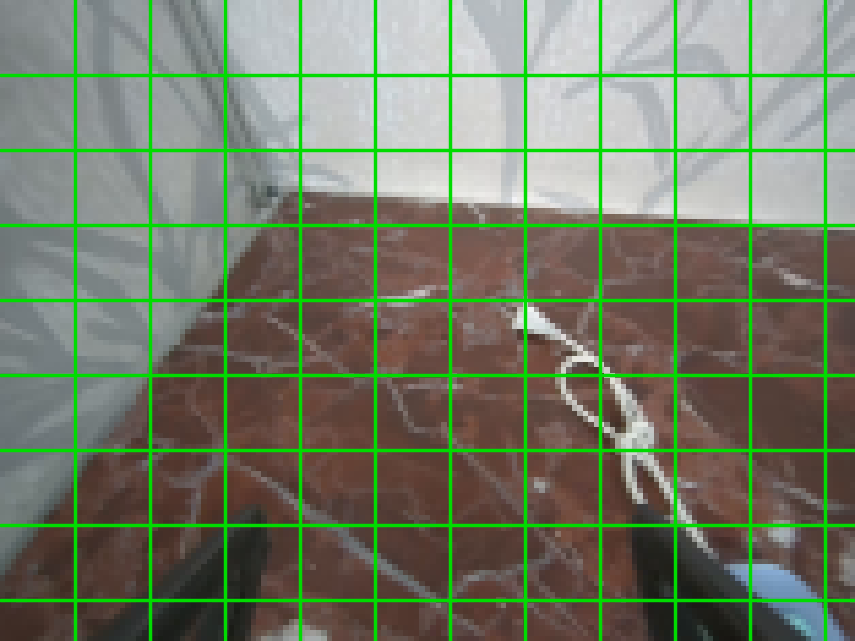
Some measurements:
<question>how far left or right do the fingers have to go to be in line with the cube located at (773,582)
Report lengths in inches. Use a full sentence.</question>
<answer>Seen from the wrist camera, the cube located at (773,582) is offset from the fingertips by 7.7 inches right.</answer>
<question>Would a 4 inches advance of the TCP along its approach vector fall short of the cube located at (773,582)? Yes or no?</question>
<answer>no</answer>
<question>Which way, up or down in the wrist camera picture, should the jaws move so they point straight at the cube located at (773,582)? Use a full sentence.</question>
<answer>Going by the hand-eye camera, the hand must shift toward the cube located at (773,582) down.</answer>
